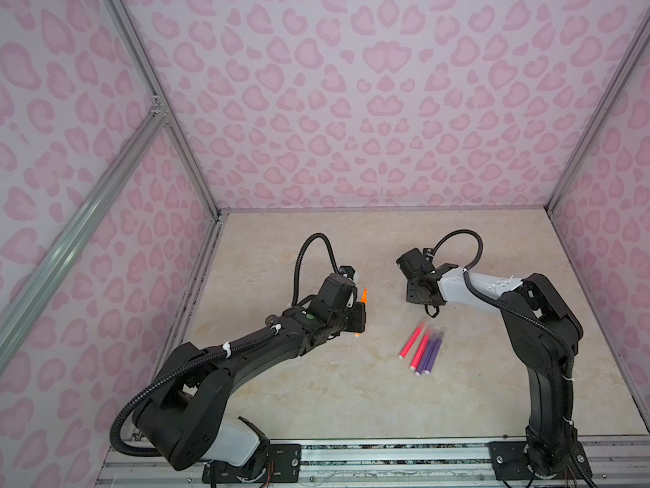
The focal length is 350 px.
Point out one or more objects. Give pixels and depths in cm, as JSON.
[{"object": "aluminium base rail", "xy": [500, 462], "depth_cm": 74.6}]
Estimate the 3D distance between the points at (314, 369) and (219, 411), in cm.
45.0
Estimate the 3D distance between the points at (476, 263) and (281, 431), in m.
0.580
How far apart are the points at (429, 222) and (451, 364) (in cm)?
49.0
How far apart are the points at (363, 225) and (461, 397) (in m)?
0.603
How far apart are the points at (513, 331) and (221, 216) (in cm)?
104.1
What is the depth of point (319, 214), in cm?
123.0
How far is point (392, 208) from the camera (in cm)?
126.4
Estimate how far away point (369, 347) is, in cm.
92.4
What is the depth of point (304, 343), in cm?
60.9
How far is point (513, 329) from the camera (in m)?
0.555
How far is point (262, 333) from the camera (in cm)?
55.6
